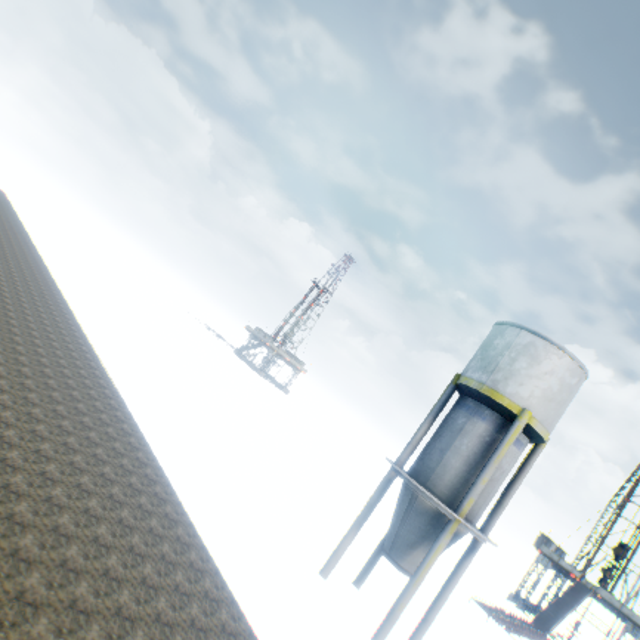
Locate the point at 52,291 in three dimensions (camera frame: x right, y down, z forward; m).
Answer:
(-17.78, -1.96, 31.37)

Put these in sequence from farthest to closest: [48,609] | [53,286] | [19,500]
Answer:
1. [53,286]
2. [19,500]
3. [48,609]

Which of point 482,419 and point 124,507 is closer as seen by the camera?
point 124,507

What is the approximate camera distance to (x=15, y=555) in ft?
28.9

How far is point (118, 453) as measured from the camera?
52.3ft

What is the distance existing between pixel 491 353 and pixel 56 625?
16584mm

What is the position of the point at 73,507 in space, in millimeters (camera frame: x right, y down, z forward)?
(-5799, 4394, 11371)

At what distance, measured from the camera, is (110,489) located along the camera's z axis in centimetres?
1336

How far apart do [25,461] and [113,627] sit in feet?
15.9

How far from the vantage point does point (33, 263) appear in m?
35.6

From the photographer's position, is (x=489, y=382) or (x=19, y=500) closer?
(x=19, y=500)

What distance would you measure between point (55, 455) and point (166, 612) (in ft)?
17.2

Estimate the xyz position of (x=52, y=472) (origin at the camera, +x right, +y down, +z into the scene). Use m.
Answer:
(-6.71, 3.80, 12.08)

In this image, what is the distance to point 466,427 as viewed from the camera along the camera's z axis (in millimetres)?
18962

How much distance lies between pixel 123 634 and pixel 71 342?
17.9 metres

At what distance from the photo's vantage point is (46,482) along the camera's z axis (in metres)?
11.5

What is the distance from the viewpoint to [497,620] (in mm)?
34188

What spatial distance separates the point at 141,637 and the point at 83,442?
7.15m

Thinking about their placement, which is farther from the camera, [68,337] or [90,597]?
[68,337]

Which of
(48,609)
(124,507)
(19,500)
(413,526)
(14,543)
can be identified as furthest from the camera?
(413,526)

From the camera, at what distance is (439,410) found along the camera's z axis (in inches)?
794

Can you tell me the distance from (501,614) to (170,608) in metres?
37.5

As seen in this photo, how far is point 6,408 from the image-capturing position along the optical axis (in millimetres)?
13282
